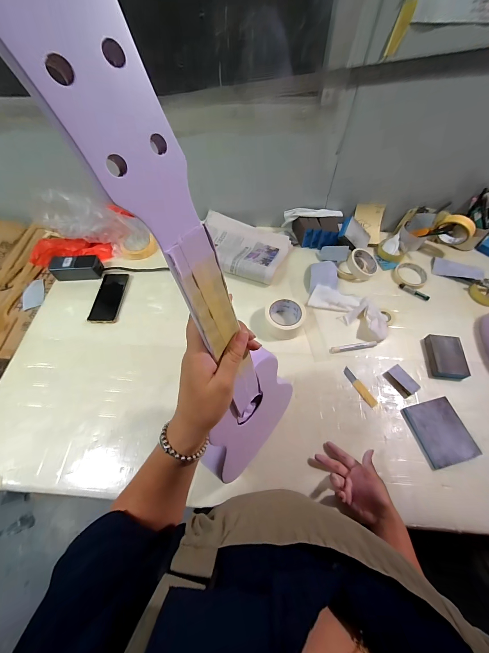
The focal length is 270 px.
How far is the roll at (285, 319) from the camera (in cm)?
67.7
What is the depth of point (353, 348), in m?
0.640
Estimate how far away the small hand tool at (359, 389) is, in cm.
60.4
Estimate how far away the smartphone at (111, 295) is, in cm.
73.1
